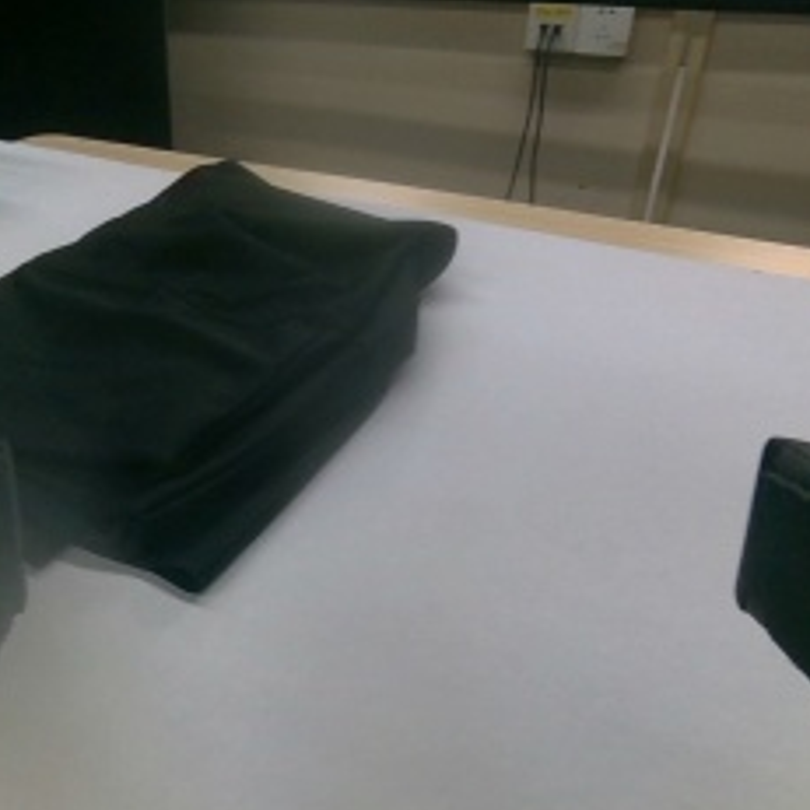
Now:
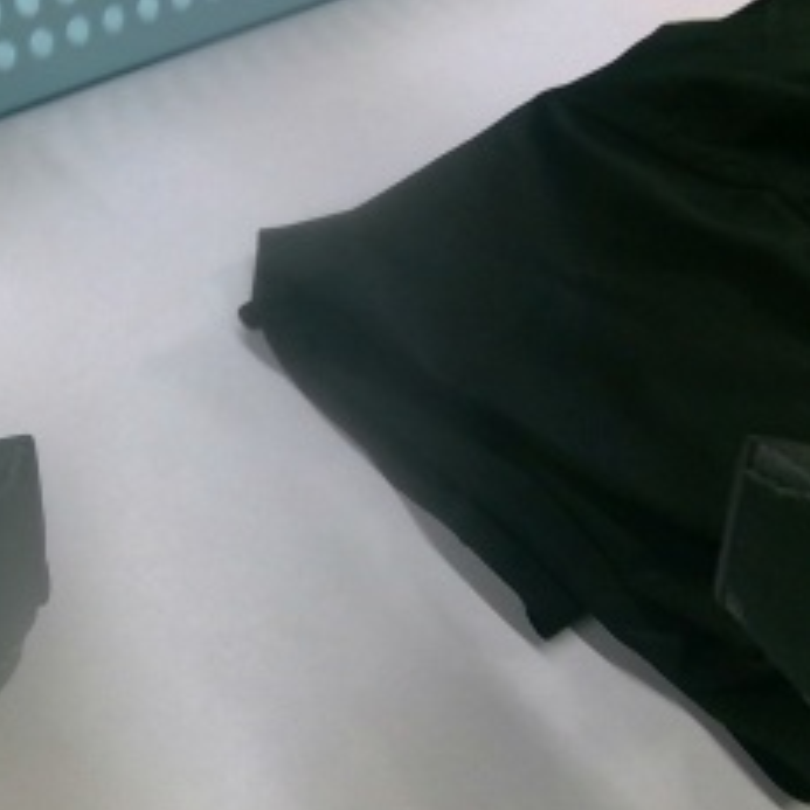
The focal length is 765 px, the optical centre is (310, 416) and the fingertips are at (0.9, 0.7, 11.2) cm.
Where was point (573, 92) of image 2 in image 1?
[39, 261]
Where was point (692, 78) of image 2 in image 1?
[111, 238]
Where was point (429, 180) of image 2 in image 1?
out of view
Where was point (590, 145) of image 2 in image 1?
[52, 287]
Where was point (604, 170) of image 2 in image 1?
[61, 298]
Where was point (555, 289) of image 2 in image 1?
[27, 368]
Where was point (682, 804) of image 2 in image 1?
[128, 622]
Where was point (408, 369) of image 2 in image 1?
out of view
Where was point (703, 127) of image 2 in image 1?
[122, 264]
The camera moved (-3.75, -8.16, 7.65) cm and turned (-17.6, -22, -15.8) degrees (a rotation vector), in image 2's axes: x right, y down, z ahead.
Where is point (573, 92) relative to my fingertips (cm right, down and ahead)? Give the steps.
In image 1: (39, 261)
Lens distortion: small
Without the rotation = (39, 261) rotated by (17.6, 22, 15.8) degrees = (418, -28)
Disparity in x = 418 − 573 = -155 px
Pixels from centre = 418 − 310 = 108 px
Depth = (focal length × move right − pixels from centre × move ahead) ÷ disparity = (765 × (-3.75) − 108 × 7.65) ÷ (-155) = (-2868.75 − 826.2) ÷ (-155) = -3694.95 ÷ (-155) = 23.8 cm
Right of the camera = (x − centre x) × depth ÷ focal length = (573 − 310) × 23.8 ÷ 765 = 8.2 cm
Down from the camera = (y − centre y) × depth ÷ focal length = (92 − 416) × 23.8 ÷ 765 = -10.1 cm
From the fingertips = (right, down, depth) − fingertips = (8.2, -10.1, 23.8) − (0.9, 0.7, 11.2) = (7.3, -10.8, 12.6) cm
Is that point where the fingertips would close? no
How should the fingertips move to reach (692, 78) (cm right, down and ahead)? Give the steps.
In image 1: (111, 238)
Lens distortion: small
Without the rotation = (111, 238) rotated by (17.6, 22, 15.8) degrees = (501, -46)
Disparity in x = 501 − 692 = -191 px
Pixels from centre = 501 − 310 = 191 px
Depth = (focal length × move right − pixels from centre × move ahead) ÷ disparity = (765 × (-3.75) − 191 × 7.65) ÷ (-191) = (-2868.75 − 1461.15) ÷ (-191) = -4329.9 ÷ (-191) = 22.7 cm
Right of the camera ≈ 11.5 cm
Down from the camera ≈ -10.1 cm
From the fingertips = (right, down, depth) − fingertips = (11.5, -10.1, 22.7) − (0.9, 0.7, 11.2) = (10.6, -10.8, 11.5) cm
Is that point where the fingertips would close? no
